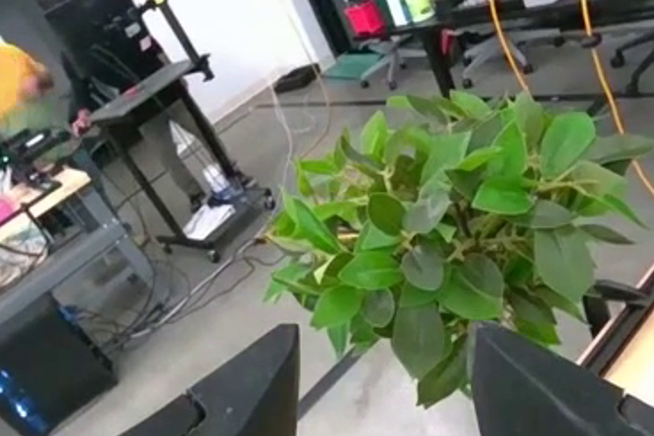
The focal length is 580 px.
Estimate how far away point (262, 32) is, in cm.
579.3
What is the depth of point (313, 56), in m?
6.237
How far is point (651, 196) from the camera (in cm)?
244.8
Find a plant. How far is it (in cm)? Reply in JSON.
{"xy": [438, 232], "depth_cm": 27.9}
